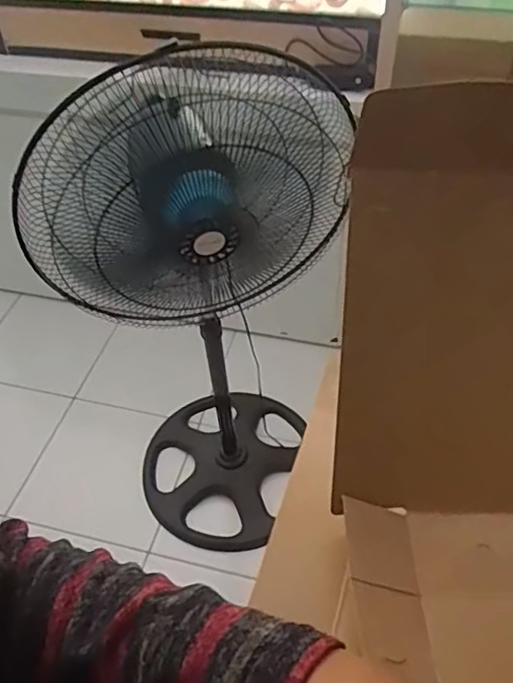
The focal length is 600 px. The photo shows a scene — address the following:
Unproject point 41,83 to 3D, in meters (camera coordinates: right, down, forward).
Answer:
(-0.579, -0.696, 1.622)

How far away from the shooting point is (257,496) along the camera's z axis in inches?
61.66

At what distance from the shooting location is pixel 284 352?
6.540ft

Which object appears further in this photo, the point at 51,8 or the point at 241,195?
the point at 51,8

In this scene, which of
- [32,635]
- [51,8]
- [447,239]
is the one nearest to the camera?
[32,635]

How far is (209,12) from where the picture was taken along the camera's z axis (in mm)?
1478

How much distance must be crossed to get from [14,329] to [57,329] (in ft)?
0.517

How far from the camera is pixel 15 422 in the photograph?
1.891m

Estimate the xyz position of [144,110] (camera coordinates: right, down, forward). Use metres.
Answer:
(-0.147, -0.305, 0.794)

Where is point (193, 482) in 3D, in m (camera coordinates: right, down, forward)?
(-0.162, 0.364, 1.554)

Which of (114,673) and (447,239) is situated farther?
(447,239)

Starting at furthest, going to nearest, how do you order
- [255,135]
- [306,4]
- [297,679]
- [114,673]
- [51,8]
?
[51,8] → [306,4] → [255,135] → [114,673] → [297,679]

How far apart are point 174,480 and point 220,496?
0.134 meters

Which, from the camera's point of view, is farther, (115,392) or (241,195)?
(115,392)

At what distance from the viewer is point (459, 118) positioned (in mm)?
294

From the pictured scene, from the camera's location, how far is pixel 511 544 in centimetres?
35.6

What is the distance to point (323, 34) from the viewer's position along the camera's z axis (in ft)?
4.644

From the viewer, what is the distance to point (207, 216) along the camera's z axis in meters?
0.806

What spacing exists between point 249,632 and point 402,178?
9.05 inches

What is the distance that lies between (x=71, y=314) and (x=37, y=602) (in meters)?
1.781

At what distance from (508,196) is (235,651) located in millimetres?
273

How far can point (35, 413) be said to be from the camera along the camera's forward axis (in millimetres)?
1882

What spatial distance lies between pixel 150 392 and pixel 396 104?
166.5 cm
